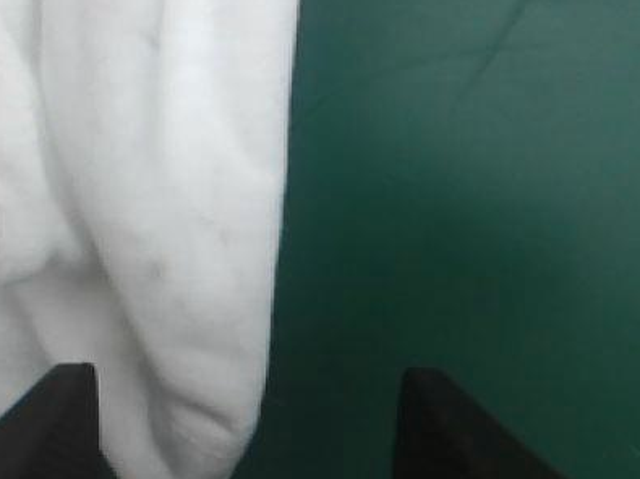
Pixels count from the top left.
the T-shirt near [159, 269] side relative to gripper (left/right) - left
